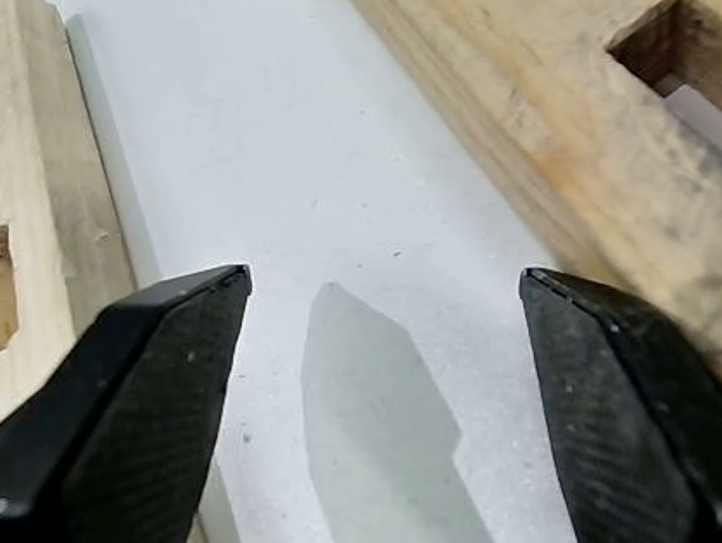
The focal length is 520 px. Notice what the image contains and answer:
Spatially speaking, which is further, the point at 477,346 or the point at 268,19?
the point at 268,19

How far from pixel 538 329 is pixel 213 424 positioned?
0.055m

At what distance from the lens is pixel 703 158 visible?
6.9 centimetres

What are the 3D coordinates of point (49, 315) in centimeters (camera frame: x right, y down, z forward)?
(-6.3, 0.9, 11.2)

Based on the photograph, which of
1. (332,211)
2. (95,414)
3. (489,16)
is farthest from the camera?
(332,211)

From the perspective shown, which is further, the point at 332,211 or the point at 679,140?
the point at 332,211

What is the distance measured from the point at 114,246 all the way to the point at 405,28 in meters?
0.087

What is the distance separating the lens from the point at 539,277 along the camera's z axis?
0.088 meters

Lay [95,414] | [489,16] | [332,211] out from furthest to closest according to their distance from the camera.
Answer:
[332,211] → [489,16] → [95,414]

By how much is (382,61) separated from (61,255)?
0.086 meters

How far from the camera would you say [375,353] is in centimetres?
10.5

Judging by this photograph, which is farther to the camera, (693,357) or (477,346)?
(477,346)

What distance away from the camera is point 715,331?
6.6 centimetres

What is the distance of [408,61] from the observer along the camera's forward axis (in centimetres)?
11.9

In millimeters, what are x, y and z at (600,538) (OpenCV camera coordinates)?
(33, 37, 71)

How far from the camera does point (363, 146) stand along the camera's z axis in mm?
124

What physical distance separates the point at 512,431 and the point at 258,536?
0.051m

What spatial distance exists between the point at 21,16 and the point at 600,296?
177 mm

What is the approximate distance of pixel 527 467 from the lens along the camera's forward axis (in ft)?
0.284

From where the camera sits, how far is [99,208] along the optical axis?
137mm

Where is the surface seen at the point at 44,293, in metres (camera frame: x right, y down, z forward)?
(-0.066, 0.004, 0.114)

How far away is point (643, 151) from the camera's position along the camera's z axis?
7.3 cm

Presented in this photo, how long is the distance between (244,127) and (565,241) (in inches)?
3.59
